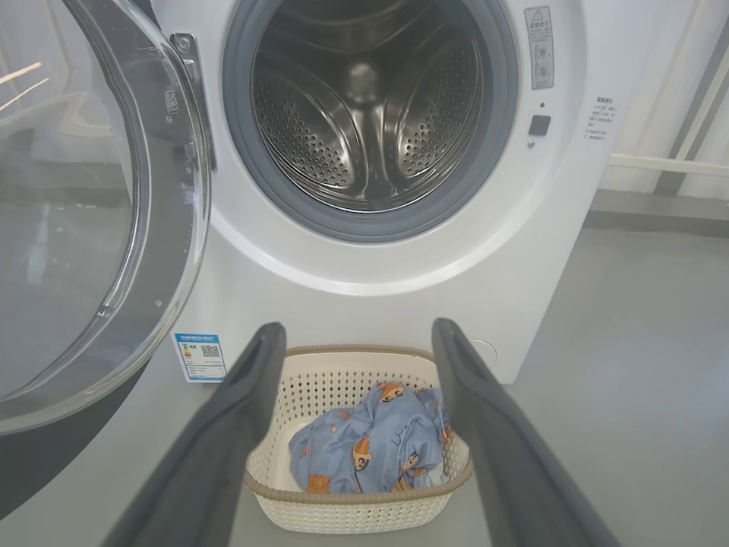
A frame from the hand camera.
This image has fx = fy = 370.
> Range to the spot at (342, 466) (millimetres)? Tell me briefly.
From the viewpoint of this photo, the spot at (342, 466) is 480 mm away.
> I need to know: is the basket at (339, 380) nearer the camera than the spot at (359, 495) is? Reply YES or NO.
NO
> What's the depth to the spot at (350, 523) (millimetres)? Tell me briefly.
From where the picture was taken, the spot at (350, 523) is about 415 mm away.
> Please tell me the depth of the spot at (446, 450) as seen from the camera. I need it in millimetres. Tell me briefly.
From the viewpoint of this photo, the spot at (446, 450) is 474 mm away.
> Looking at this photo, is the spot at (434, 481) farther from the camera than the spot at (321, 154)? Reply YES or NO.
NO
